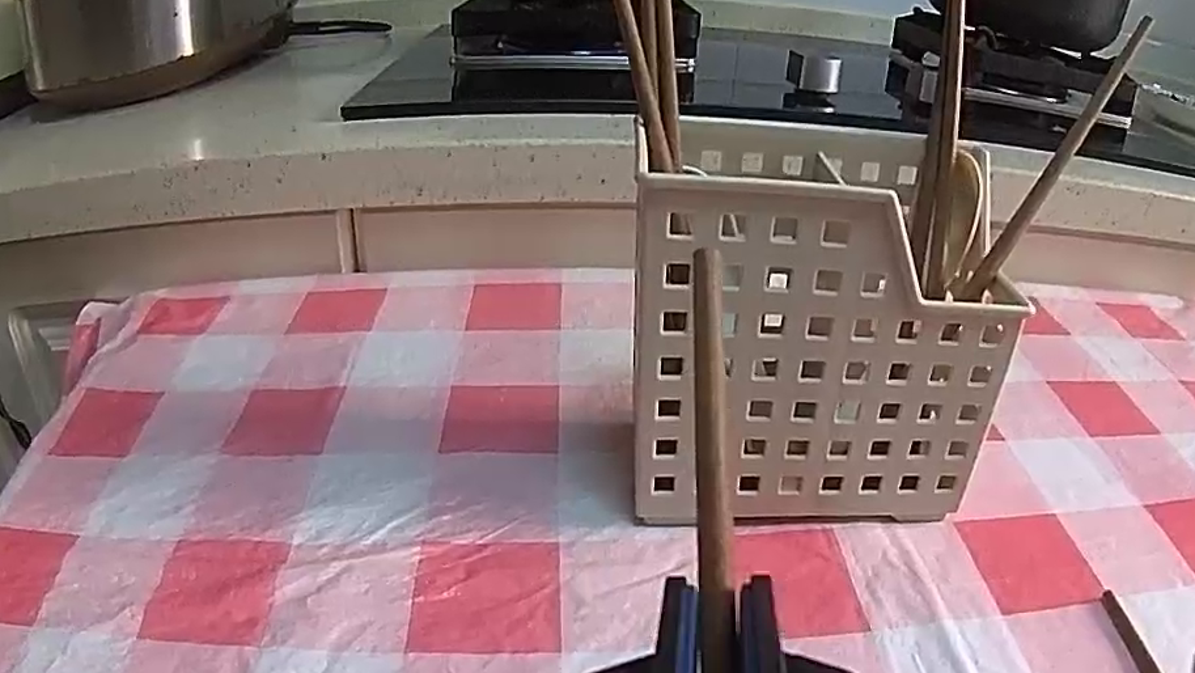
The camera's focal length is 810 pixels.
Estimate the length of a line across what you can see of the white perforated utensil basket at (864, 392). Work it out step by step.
Real span ≈ 16.2 cm
Edge pixels: (829, 517), (836, 127)
Span in pixels = √((836 - 829)² + (517 - 127)²) = 390 px
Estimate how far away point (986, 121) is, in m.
0.633
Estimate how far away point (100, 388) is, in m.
0.362
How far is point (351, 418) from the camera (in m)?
0.368
